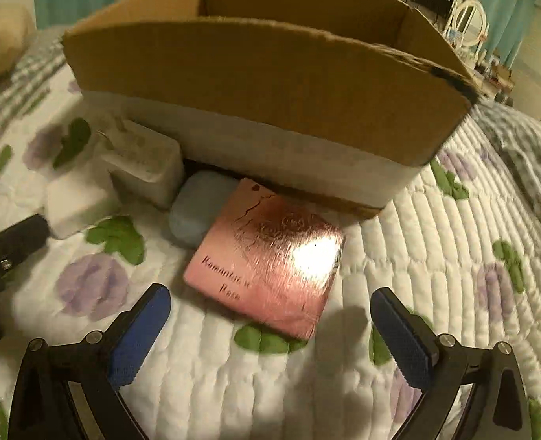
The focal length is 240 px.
So how far away from us is the case near x=267, y=255 in this picture? -> 11.8 cm.
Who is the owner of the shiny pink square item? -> The photo does not show who owns the shiny pink square item, so I cannot tell.
If I'm looking through this camera, how far away is point x=347, y=57? -> 6.4 cm.
Tell me the distance between the case near x=267, y=255 and the box near x=271, y=82. -> 7.8 cm.
What's the z-distance of the box near x=271, y=82 from the camera? -> 8.0 cm.
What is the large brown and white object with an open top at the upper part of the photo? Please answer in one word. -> Box
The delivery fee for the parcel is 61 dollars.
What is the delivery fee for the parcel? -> The delivery fee for the parcel is 61 dollars.
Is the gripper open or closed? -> The gripper is open.
